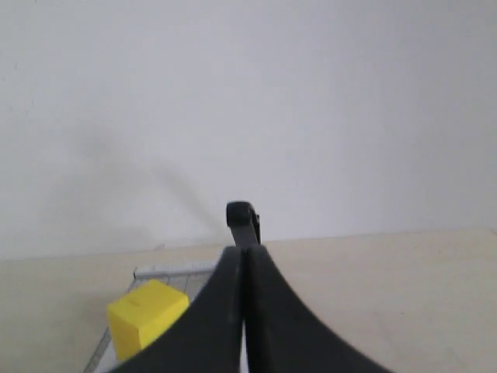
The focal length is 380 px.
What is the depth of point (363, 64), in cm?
60.3
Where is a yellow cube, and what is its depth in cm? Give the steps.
Pixel: (138, 318)
Edge pixels: (112, 335), (178, 291)
Span in the image = √((178 − 112)² + (335 − 291)²) = 79 px
Physical span ≈ 7.9 cm
Depth = focal length × physical span ÷ span in the image = 380 × 7.9 ÷ 79 = 38.0 cm
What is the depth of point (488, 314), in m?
0.466
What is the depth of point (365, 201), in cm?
67.2
